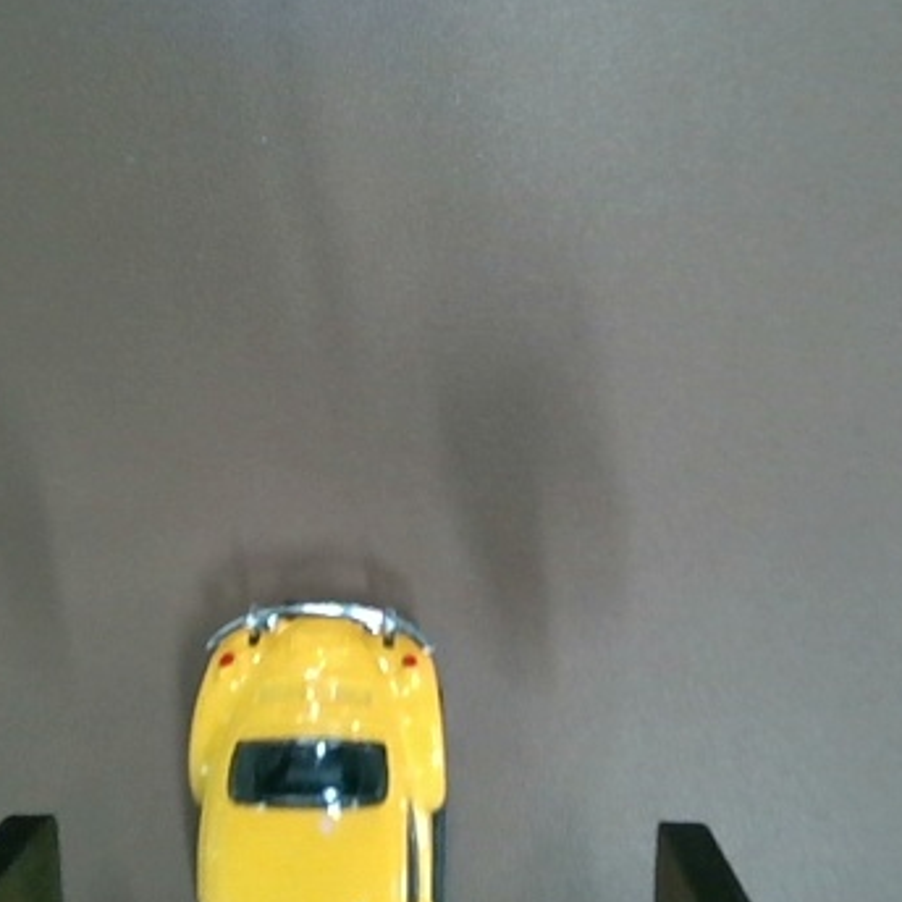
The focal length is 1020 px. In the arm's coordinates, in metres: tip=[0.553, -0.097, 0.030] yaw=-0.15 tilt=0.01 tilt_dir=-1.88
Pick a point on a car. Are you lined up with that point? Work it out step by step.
Car: at (318, 719)
Going straight down, the gripper lands at: (367, 845)
Offset right in the picture: about -0.007 m
Offset up in the picture: about 0.022 m
Picture right, in the arm's axes = (cos(yaw), sin(yaw)) = (cos(-0.15), sin(-0.15)) = (0.989, -0.149)
Picture up, in the arm's axes = (-sin(yaw), cos(yaw)) = (0.149, 0.989)
Move = offset right * picture right + offset up * picture up = -0.007 * (0.989, -0.149) + 0.022 * (0.149, 0.989) = (-0.004, 0.023) m
New position = tip + move = (0.553, -0.097) + (-0.004, 0.023) = (0.549, -0.074) m
Distance to move = sqrt((-0.004)^2 + 0.023^2) = 0.023 m
Lined up (within 0.02 m)? 0.023 >= 0.02, so no
